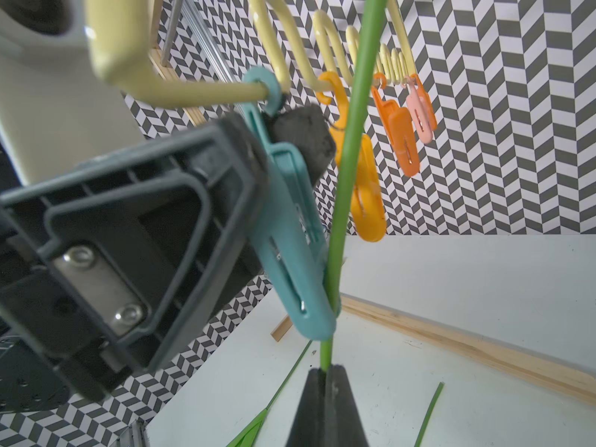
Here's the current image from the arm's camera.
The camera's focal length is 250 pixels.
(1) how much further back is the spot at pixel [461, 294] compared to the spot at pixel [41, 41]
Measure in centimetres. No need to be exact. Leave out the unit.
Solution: 33
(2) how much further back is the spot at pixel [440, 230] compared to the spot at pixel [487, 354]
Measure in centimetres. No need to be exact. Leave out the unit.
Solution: 28
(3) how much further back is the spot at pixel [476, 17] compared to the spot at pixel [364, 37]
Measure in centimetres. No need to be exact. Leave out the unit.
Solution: 30
